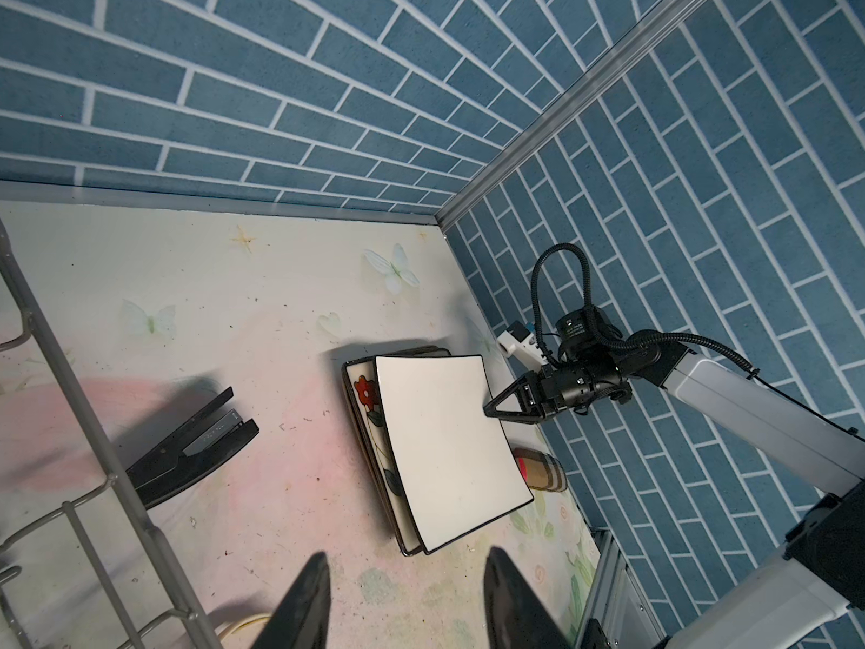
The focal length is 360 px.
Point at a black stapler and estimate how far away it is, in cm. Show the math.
Position in the image: (194, 449)
Opposite edges: (175, 430), (209, 473)
Size in the image = √((209 - 175)² + (473 - 430)²) = 55 px
Physical size ≈ 4.1 cm
Depth = focal length × physical size / size in the image = 360 × 4.1 / 55 = 26.8 cm
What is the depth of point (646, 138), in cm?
59.8
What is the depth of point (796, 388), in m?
0.548
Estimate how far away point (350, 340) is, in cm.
47.2
